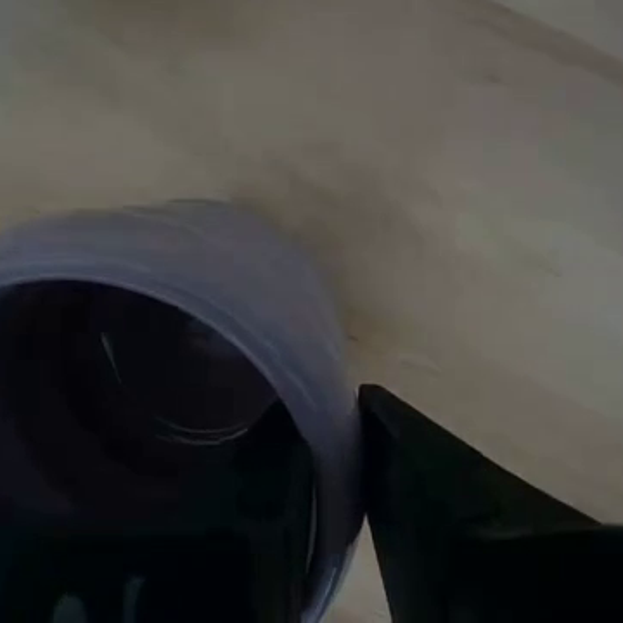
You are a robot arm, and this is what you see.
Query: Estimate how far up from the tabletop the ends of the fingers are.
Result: 80 mm
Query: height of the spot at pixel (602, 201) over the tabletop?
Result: 0 mm
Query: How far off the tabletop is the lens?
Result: 183 mm
